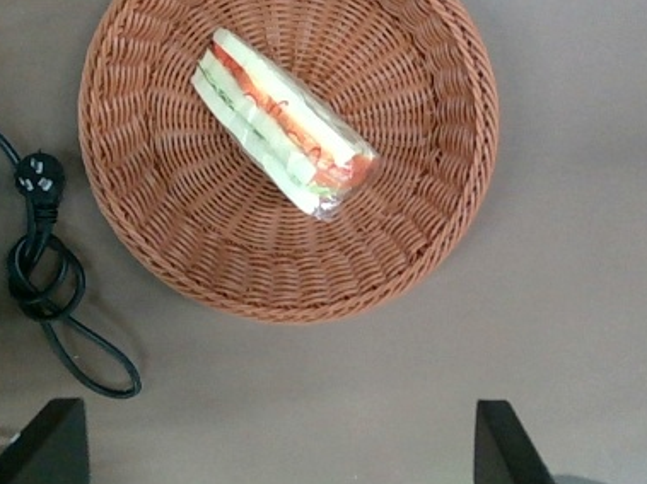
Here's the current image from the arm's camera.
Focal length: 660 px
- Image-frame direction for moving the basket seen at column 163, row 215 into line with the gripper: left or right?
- right
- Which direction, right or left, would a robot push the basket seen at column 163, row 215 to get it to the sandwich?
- right
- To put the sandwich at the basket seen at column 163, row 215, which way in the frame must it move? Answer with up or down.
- down
